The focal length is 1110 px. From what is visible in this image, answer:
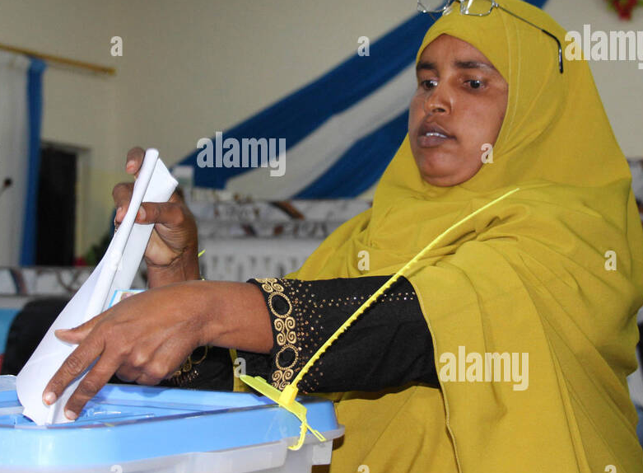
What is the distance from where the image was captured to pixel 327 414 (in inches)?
33.2

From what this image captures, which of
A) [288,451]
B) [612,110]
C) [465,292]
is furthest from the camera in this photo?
[612,110]

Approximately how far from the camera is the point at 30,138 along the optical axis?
22.2 ft

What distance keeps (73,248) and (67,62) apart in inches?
48.7

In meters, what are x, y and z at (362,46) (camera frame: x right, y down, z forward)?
(0.26, -1.21, 7.11)

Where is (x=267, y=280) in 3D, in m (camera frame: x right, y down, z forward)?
(-0.04, 0.04, 0.89)

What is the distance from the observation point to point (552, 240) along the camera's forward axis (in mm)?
1049

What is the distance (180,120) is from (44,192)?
110 centimetres

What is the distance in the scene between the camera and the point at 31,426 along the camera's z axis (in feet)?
2.32

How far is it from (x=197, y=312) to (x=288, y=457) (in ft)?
0.40

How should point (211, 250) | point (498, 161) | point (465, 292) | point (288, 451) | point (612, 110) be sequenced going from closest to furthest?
1. point (288, 451)
2. point (465, 292)
3. point (498, 161)
4. point (211, 250)
5. point (612, 110)

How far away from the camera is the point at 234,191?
288 inches

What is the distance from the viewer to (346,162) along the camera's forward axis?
22.5 feet

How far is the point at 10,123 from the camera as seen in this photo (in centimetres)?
664

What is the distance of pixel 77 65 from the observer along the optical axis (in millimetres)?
7381

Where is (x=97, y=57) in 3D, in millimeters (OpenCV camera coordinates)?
(-1565, -1252, 7653)

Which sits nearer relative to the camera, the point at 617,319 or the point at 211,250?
the point at 617,319

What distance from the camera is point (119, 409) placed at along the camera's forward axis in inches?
34.7

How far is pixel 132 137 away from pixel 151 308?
279 inches

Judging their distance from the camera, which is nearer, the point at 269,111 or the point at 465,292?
the point at 465,292

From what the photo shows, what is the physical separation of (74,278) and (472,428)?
11.5ft

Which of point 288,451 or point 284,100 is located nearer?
point 288,451

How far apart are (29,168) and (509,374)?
6.09 meters
